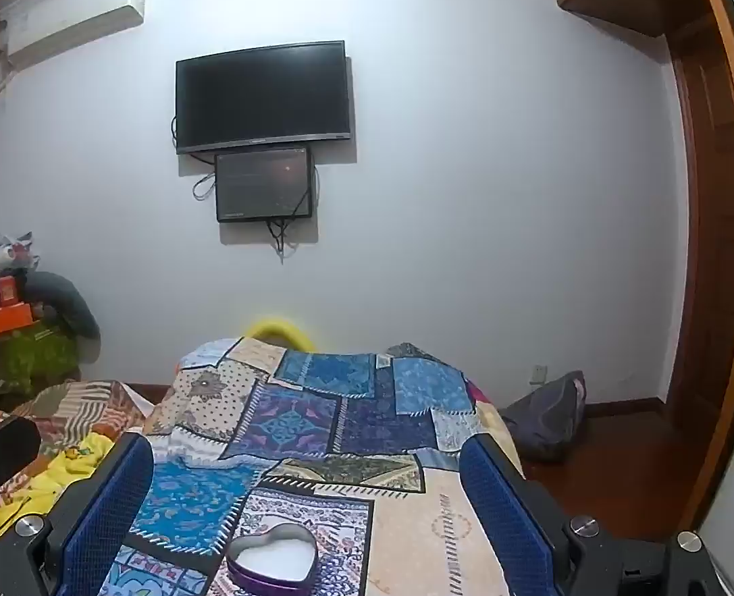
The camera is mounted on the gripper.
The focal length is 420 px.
Point x=169, y=253 — depth? Estimated at 170 cm.
please estimate depth for point x=258, y=318 Maybe 176 cm.
Which of these two is further from the camera: point x=560, y=93, point x=331, y=377? I'd go with point x=560, y=93.
Tell me how far into the scene point x=429, y=196 sits, measured from the camera. That's 169 cm.
Is point x=444, y=110 more remote from the camera than point x=260, y=373? Reply YES or NO. YES.
Now find how far point x=258, y=318 is from point x=444, y=110. It comes to 121 cm.
